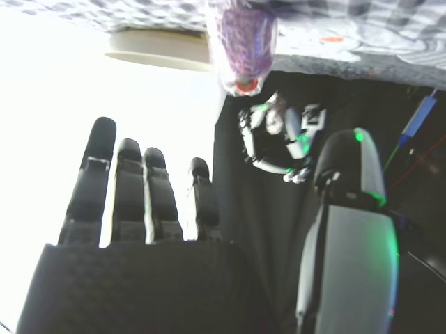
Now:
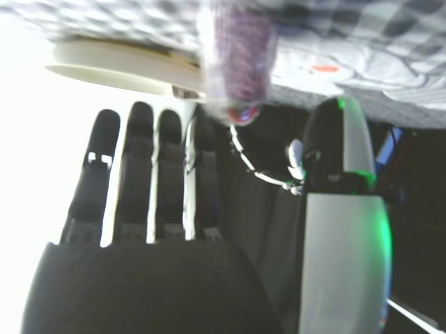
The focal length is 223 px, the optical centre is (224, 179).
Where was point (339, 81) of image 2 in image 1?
[351, 49]
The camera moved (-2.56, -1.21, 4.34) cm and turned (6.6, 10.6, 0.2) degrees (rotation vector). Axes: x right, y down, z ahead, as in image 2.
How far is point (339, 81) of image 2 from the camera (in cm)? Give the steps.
Same point in image 1: (351, 49)
Lens distortion: too large to triangulate
Depth ~ 21.5 cm
